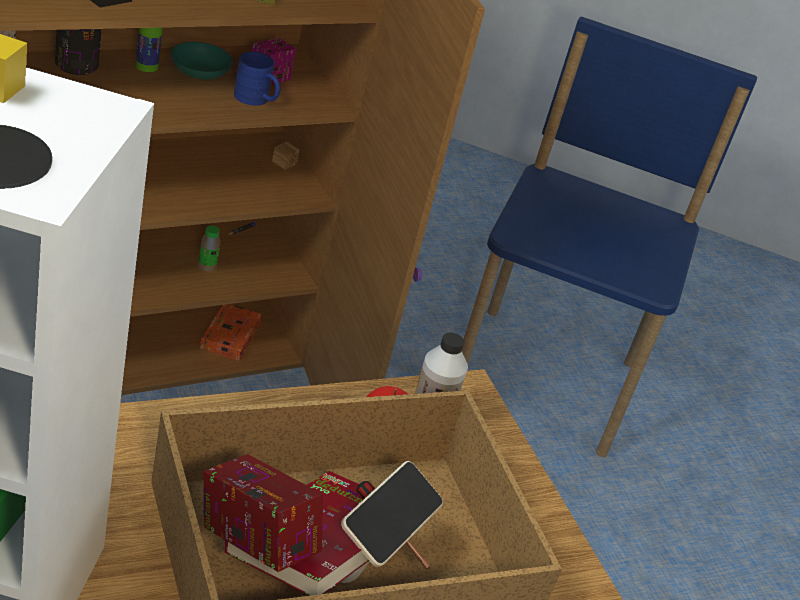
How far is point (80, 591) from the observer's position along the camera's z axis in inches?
57.20

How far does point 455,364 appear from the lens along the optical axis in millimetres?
1745

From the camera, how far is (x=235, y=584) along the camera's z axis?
1508mm

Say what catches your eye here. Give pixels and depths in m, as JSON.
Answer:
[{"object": "box", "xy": [263, 511], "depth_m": 1.400}]

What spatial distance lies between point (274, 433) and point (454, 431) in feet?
0.82

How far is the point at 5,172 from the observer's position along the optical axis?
1027 millimetres

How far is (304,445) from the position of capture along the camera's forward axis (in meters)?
1.64

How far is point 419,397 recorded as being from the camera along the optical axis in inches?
65.22

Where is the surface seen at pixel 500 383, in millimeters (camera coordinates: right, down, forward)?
(248, 206, 3221)

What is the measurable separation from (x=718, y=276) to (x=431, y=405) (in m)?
2.34

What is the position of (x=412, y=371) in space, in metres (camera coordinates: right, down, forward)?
(0.031, 0.175, 3.186)

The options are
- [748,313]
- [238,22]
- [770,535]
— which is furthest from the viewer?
[748,313]

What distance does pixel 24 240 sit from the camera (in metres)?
1.21

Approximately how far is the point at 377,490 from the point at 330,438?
5.80 inches

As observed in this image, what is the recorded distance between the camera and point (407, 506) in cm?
153.9

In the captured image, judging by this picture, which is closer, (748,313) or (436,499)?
(436,499)

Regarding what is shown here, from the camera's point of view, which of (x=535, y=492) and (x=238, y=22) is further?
(x=238, y=22)

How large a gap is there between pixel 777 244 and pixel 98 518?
2.98 meters
